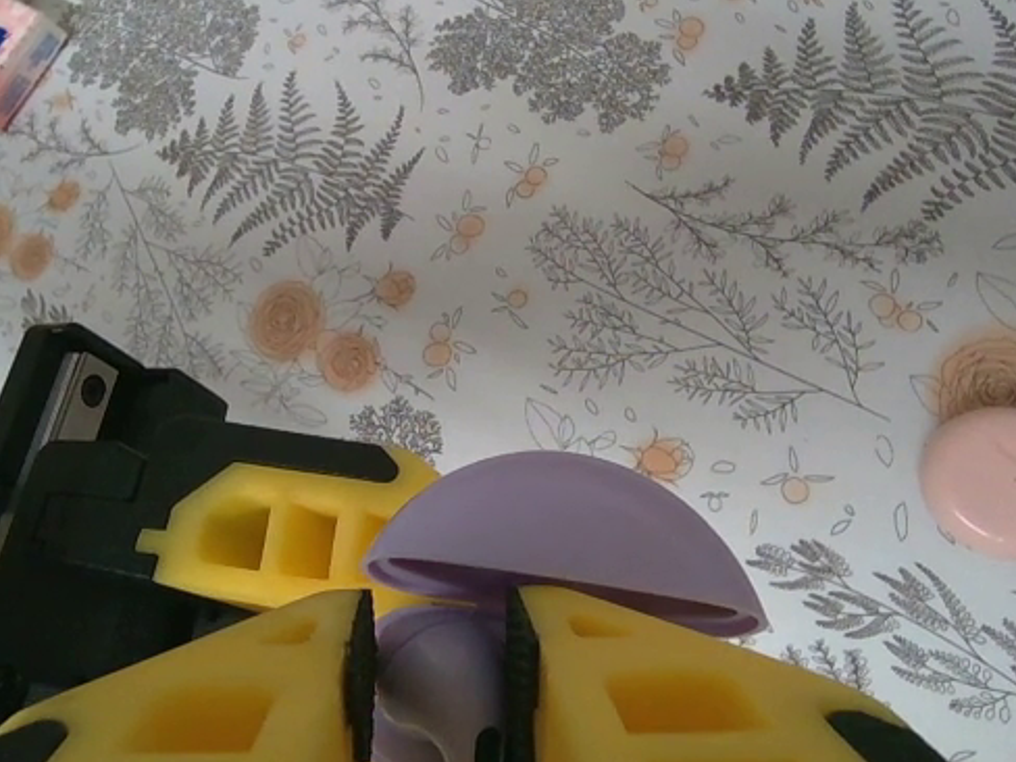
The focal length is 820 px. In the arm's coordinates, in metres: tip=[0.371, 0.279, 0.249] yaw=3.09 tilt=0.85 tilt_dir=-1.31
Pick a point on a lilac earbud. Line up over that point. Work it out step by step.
Lilac earbud: pixel (456, 702)
Where the gripper would land: (441, 625)
Offset right in the image ≈ 0.002 m
Offset up in the image ≈ -0.008 m
Image right, in the arm's axes = (cos(yaw), sin(yaw)) = (cos(3.09), sin(3.09)) = (-0.999, 0.052)
Image up, in the arm's axes = (-sin(yaw), cos(yaw)) = (-0.052, -0.999)
Move = offset right × image right + offset up × image up = 0.002 × (-0.999, 0.052) + (-0.008) × (-0.052, -0.999) = (-0.002, 0.008) m
Goal = tip + move = (0.371, 0.279) + (-0.002, 0.008) = (0.369, 0.287) m
Length of the move = √((-0.002)² + 0.008²) = 0.008 m
Lined up to begin with (within 0.02 m)? 0.008 < 0.02, so yes
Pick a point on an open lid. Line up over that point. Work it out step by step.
Open lid: pixel (559, 546)
Where the gripper would land: (441, 625)
Offset right in the image ≈ 0.015 m
Offset up in the image ≈ 0.008 m
Image right, in the arm's axes = (cos(yaw), sin(yaw)) = (cos(3.09), sin(3.09)) = (-0.999, 0.052)
Image up, in the arm's axes = (-sin(yaw), cos(yaw)) = (-0.052, -0.999)
Move = offset right × image right + offset up × image up = 0.015 × (-0.999, 0.052) + 0.008 × (-0.052, -0.999) = (-0.015, -0.007) m
Goal = tip + move = (0.371, 0.279) + (-0.015, -0.007) = (0.356, 0.272) m
Length of the move = √((-0.015)² + (-0.007)²) = 0.017 m
Lined up to begin with (within 0.02 m)? 0.017 < 0.02, so yes
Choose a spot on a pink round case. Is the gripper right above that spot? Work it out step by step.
Pink round case: pixel (1004, 479)
Where the gripper would land: (441, 625)
Offset right in the image ≈ 0.120 m
Offset up in the image ≈ 0.040 m
Image right, in the arm's axes = (cos(yaw), sin(yaw)) = (cos(3.09), sin(3.09)) = (-0.999, 0.052)
Image up, in the arm's axes = (-sin(yaw), cos(yaw)) = (-0.052, -0.999)
Move = offset right × image right + offset up × image up = 0.120 × (-0.999, 0.052) + 0.040 × (-0.052, -0.999) = (-0.122, -0.034) m
Goal = tip + move = (0.371, 0.279) + (-0.122, -0.034) = (0.249, 0.245) m
Length of the move = √((-0.122)² + (-0.034)²) = 0.127 m
Lined up (within 0.02 m)? 0.127 ≥ 0.02, so no
